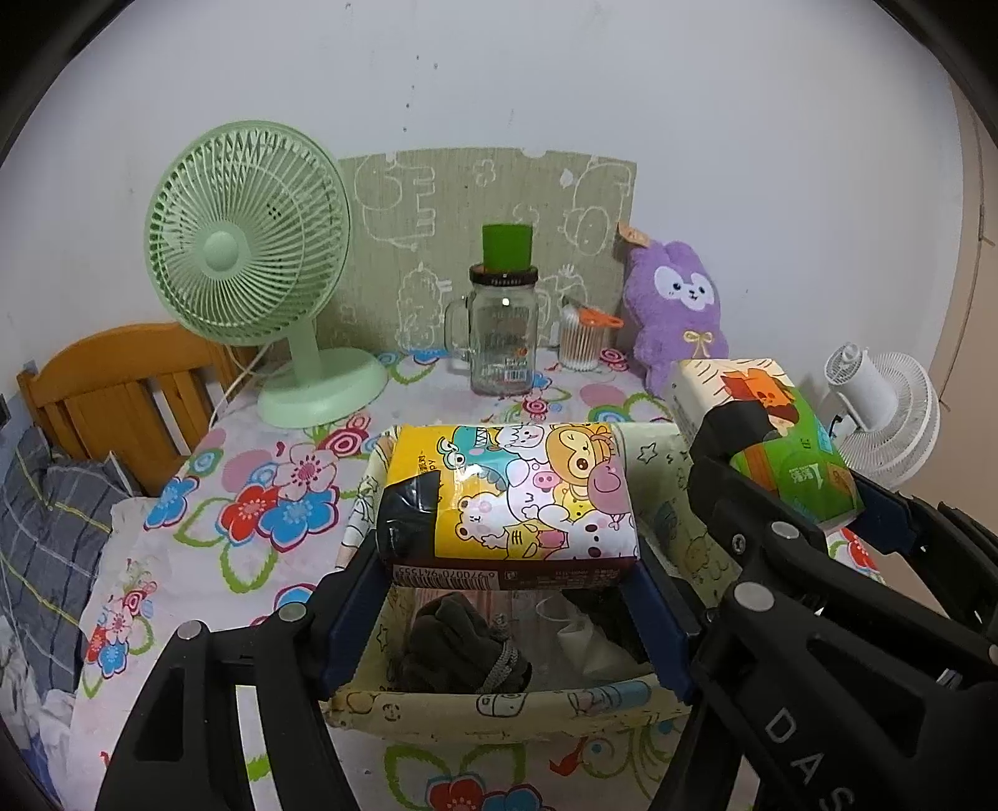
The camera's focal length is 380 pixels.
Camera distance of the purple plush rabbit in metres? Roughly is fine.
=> 0.41 m
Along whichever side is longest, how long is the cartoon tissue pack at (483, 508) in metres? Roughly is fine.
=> 0.07 m
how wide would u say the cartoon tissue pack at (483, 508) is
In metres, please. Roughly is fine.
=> 0.05 m
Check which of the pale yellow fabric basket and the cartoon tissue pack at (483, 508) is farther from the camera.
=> The pale yellow fabric basket
